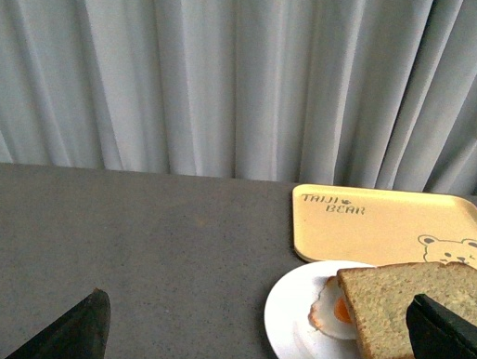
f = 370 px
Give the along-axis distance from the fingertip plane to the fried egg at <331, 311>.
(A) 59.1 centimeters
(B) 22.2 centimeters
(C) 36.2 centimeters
B
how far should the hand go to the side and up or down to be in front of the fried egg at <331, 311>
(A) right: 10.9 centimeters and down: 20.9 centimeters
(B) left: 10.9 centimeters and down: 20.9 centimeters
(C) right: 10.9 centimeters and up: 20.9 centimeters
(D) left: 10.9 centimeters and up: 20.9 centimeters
A
